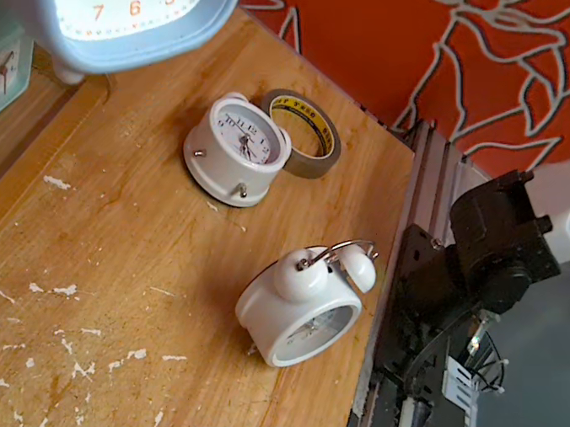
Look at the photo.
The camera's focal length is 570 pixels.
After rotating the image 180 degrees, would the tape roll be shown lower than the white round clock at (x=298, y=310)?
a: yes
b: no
a

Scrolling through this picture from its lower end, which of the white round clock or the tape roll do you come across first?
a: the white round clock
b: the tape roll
a

